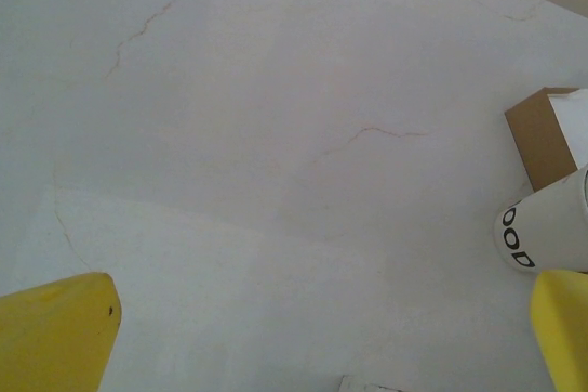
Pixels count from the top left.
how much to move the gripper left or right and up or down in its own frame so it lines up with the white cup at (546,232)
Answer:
Right by 18.3 centimeters, then down by 14.8 centimeters
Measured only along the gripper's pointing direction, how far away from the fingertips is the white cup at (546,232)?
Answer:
20.7 centimeters
